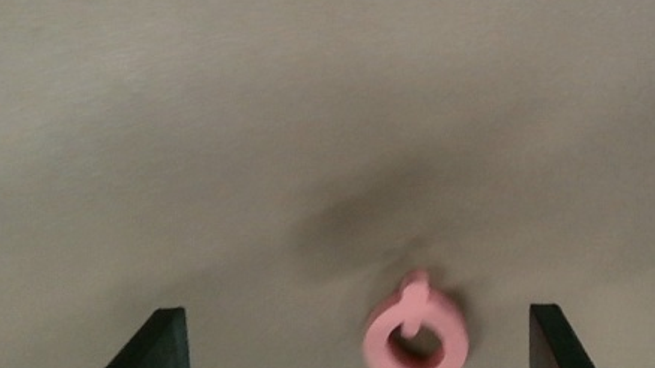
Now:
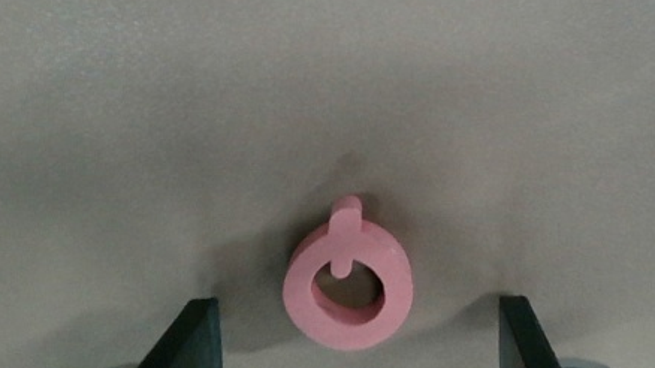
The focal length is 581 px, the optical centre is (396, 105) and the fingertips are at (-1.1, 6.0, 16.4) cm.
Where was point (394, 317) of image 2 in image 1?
[452, 367]
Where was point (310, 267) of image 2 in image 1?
[386, 327]
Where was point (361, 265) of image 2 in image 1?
[427, 325]
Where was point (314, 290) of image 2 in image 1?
[388, 346]
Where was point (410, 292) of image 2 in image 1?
[466, 347]
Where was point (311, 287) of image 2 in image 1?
[386, 344]
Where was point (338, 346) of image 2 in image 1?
out of view
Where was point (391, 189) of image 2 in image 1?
[450, 263]
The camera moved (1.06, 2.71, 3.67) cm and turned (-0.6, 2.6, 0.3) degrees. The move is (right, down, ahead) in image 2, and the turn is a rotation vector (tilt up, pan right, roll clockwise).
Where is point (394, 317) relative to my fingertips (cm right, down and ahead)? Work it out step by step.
In image 1: (452, 367)
Lens distortion: small
With the camera's turn undone = (452, 367) rotated by (0.6, -2.6, -0.3) degrees = (427, 359)
Shift in y = 359 - 317 = 42 px
Pixels from centre = 359 - 105 = 254 px
Depth = (focal length * move down - pixels from centre * move ahead) / shift = (581 * 2.71 - 254 * 3.67) / 42 = (1574.51 - 932.18) / 42 = 642.33 / 42 = 15.3 cm
Right of the camera = (x - centre x) * depth / focal length = (394 - 396) * 15.3 / 581 = -0.1 cm
Down from the camera = (y - centre y) * depth / focal length = (317 - 105) * 15.3 / 581 = 5.6 cm
Offset = (right, down, depth) - fingertips = (-0.1, 5.6, 15.3) - (-1.1, 6.0, 16.4) = (1.0, -0.4, -1.1) cm
If I closed now, would that point be between the fingertips? yes
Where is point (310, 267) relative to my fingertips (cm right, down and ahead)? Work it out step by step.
In image 1: (386, 327)
Lens distortion: small
With the camera's turn undone = (386, 327) rotated by (0.6, -2.6, -0.3) degrees = (361, 321)
Shift in y = 321 - 267 = 54 px
Pixels from centre = 321 - 105 = 216 px
Depth = (focal length * move down - pixels from centre * move ahead) / shift = (581 * 2.71 - 216 * 3.67) / 54 = (1574.51 - 792.72) / 54 = 781.79 / 54 = 14.5 cm
Right of the camera = (x - centre x) * depth / focal length = (310 - 396) * 14.5 / 581 = -2.1 cm
Down from the camera = (y - centre y) * depth / focal length = (267 - 105) * 14.5 / 581 = 4.0 cm
Offset = (right, down, depth) - fingertips = (-2.1, 4.0, 14.5) - (-1.1, 6.0, 16.4) = (-1.0, -2.0, -1.9) cm
If I closed now, would that point be between the fingertips? no
